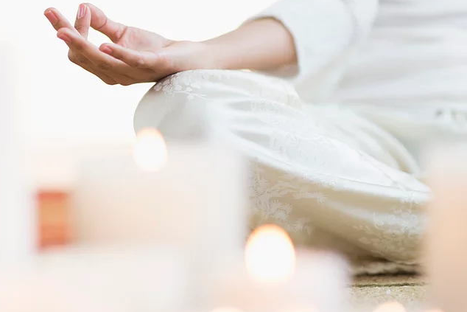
the white pants @ (306, 163) depth from viewpoint: 1.35 m
